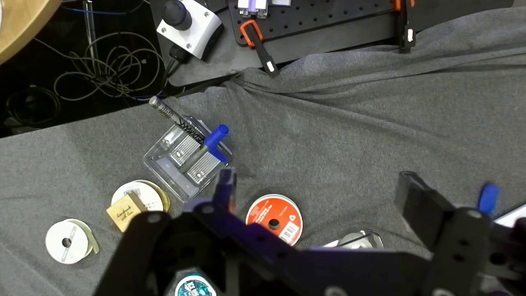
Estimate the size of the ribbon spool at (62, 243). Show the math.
Actual size ≈ 9.7 cm
Edge pixels: (47, 251), (91, 231)
Size in pixels = √((91 - 47)² + (251 - 231)²) = 48 px
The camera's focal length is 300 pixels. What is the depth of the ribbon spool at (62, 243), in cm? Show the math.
Depth = focal length · actual size / size in pixels = 300 · 9.7 / 48 = 60.6 cm
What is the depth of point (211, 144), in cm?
43.9
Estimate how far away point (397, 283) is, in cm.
8.3
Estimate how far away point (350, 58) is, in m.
0.501
